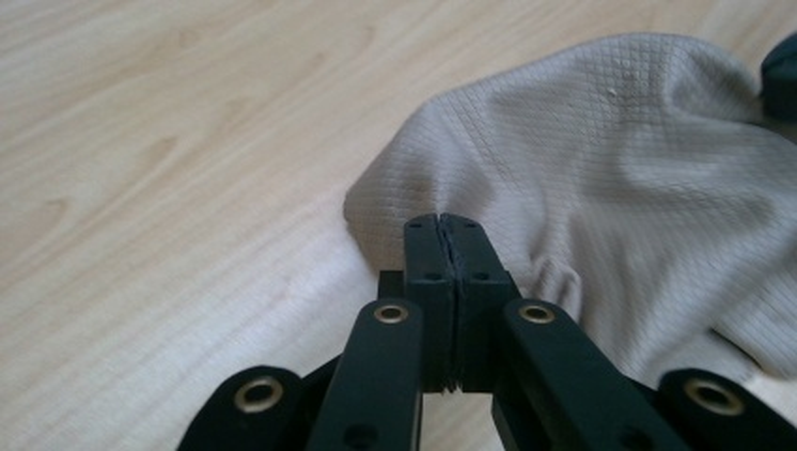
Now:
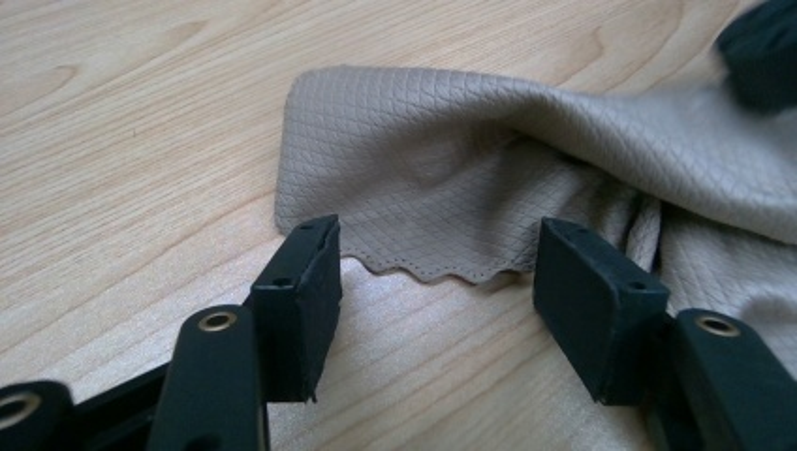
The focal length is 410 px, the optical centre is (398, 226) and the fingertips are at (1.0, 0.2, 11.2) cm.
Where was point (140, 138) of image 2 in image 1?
[137, 271]
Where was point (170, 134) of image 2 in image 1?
[163, 264]
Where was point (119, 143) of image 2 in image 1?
[120, 279]
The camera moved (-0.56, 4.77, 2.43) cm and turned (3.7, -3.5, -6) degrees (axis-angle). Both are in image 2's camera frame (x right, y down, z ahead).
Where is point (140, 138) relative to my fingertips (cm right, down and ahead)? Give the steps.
In image 1: (137, 271)
Lens distortion: small
Without the rotation = (137, 271) rotated by (-3.7, 3.5, 6) degrees = (165, 270)
Shift in y = 270 - 138 = 132 px
Pixels from centre = 270 - 226 = 44 px
Depth = (focal length × move down - pixels from centre × move ahead) / shift = (410 × 4.77 - 44 × 2.43) / 132 = (1955.7 - 106.92) / 132 = 1848.78 / 132 = 14.0 cm
Right of the camera = (x - centre x) × depth / focal length = (140 - 398) × 14.0 / 410 = -8.8 cm
Down from the camera = (y - centre y) × depth / focal length = (138 - 226) × 14.0 / 410 = -3.0 cm
Offset = (right, down, depth) - fingertips = (-8.8, -3.0, 14.0) - (1.0, 0.2, 11.2) = (-9.8, -3.2, 2.8) cm
Would closing now pinch that exact spot? no
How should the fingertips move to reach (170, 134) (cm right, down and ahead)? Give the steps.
In image 1: (163, 264)
Lens distortion: small
Without the rotation = (163, 264) rotated by (-3.7, 3.5, 6) degrees = (190, 266)
Shift in y = 266 - 134 = 132 px
Pixels from centre = 266 - 226 = 40 px
Depth = (focal length × move down - pixels from centre × move ahead) / shift = (410 × 4.77 - 40 × 2.43) / 132 = (1955.7 - 97.2) / 132 = 1858.5 / 132 = 14.1 cm
Right of the camera = (x - centre x) × depth / focal length = (170 - 398) × 14.1 / 410 = -7.8 cm
Down from the camera = (y - centre y) × depth / focal length = (134 - 226) × 14.1 / 410 = -3.2 cm
Offset = (right, down, depth) - fingertips = (-7.8, -3.2, 14.1) - (1.0, 0.2, 11.2) = (-8.8, -3.4, 2.9) cm
Would closing now pinch that exact spot? no
